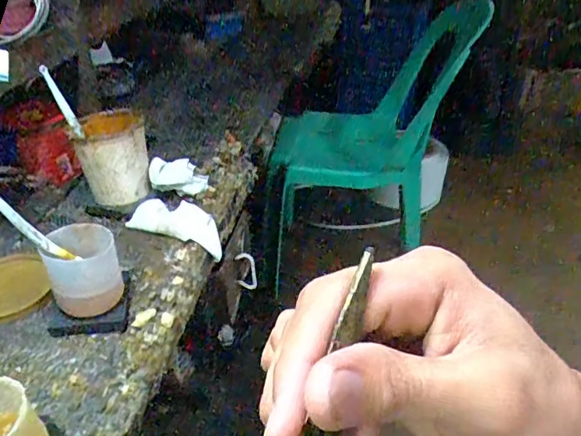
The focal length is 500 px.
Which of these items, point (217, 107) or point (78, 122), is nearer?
point (78, 122)

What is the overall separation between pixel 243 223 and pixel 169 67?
24.2 centimetres

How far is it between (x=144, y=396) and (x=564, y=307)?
1432 millimetres

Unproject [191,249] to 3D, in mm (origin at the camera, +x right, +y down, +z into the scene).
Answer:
(-113, 36, 574)

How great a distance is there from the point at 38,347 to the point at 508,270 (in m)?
1.305

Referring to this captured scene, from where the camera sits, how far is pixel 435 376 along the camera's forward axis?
15.6 cm

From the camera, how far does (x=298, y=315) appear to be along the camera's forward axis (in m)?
0.162

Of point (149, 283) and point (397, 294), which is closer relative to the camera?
point (397, 294)

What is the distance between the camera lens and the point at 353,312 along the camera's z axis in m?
0.166

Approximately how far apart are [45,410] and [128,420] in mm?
70

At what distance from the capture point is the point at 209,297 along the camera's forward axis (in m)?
0.561

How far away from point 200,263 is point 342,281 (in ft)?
1.380

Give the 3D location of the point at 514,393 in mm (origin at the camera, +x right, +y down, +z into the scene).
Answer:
(70, 55, 157)

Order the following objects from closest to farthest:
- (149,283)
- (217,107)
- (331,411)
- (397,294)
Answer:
(331,411) → (397,294) → (149,283) → (217,107)

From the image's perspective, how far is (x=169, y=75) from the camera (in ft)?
2.345

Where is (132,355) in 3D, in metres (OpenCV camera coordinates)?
(-0.141, 0.123, 0.452)

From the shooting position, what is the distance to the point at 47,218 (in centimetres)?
66.6

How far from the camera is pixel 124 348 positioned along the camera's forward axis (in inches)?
18.04

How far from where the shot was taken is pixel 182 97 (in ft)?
2.373

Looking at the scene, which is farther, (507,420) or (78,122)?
(78,122)

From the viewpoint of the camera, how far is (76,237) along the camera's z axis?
19.18 inches

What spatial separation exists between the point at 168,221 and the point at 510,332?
48.1cm

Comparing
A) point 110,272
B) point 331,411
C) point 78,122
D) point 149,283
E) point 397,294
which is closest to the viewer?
point 331,411
